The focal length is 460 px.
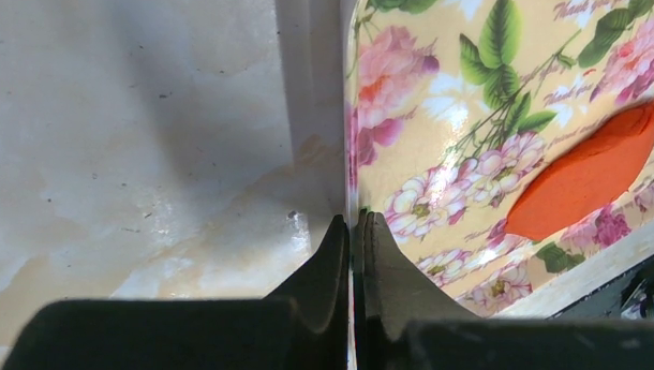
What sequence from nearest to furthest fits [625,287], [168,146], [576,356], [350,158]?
[576,356], [168,146], [350,158], [625,287]

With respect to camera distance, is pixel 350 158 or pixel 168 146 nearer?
pixel 168 146

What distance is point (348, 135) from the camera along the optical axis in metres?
0.124

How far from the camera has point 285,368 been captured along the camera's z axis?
3.4 cm

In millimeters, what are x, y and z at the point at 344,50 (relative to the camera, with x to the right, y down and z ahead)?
(4, -31, 106)

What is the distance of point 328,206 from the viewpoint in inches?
5.85

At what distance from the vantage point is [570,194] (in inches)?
8.47

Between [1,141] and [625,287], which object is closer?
[1,141]

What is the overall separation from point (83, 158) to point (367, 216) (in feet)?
0.252

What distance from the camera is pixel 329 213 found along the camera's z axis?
151 mm

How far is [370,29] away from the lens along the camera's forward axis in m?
0.108

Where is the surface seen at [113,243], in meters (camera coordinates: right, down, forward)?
(-0.053, 0.014, 0.119)

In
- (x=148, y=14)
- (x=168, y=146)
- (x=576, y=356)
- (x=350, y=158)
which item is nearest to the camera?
(x=576, y=356)

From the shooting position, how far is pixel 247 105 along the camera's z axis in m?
0.111

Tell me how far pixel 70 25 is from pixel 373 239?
3.10 inches

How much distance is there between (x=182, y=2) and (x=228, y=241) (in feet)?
0.234

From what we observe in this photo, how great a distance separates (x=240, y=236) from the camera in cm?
13.9

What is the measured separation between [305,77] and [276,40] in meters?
0.013

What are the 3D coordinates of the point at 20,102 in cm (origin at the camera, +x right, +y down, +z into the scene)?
(-5.6, -1.5, 8.7)

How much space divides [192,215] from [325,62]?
2.08 inches

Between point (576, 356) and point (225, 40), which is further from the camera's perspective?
point (225, 40)

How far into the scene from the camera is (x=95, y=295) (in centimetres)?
12.8

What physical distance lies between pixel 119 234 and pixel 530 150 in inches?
5.74
